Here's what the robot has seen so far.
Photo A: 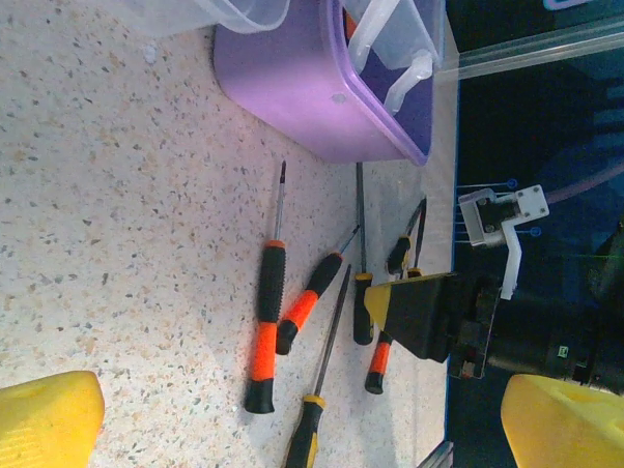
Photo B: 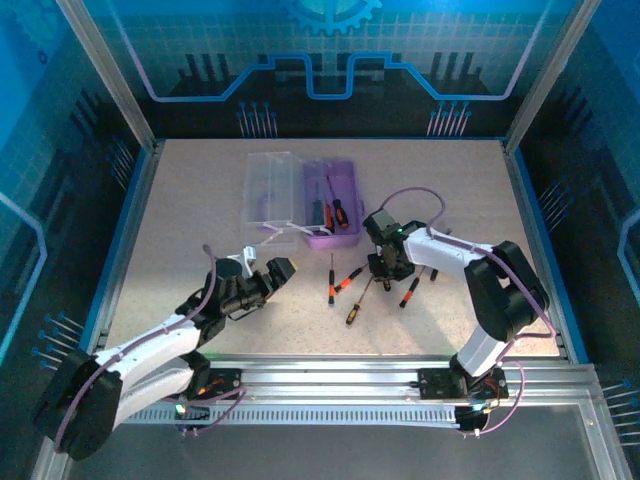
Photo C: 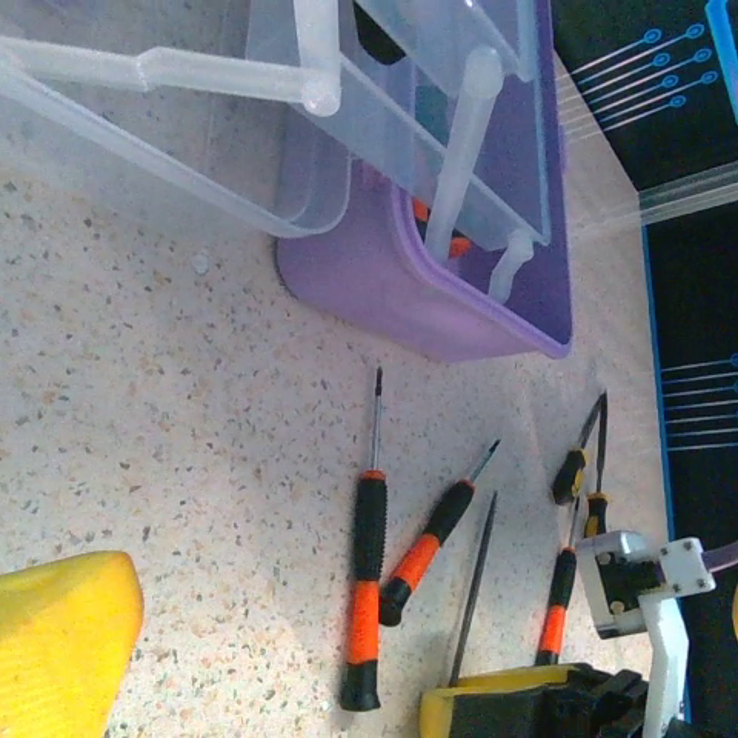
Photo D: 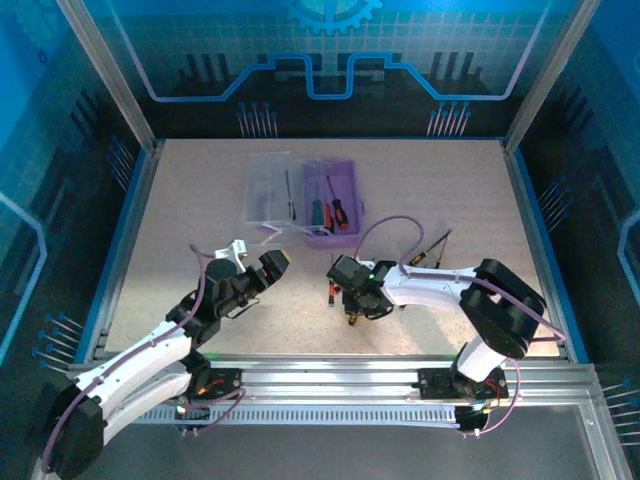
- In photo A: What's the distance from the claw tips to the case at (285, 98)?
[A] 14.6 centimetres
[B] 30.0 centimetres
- A
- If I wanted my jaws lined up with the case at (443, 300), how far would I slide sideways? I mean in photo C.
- Right by 0.2 centimetres.
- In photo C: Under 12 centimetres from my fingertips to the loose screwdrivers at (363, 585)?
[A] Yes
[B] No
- B
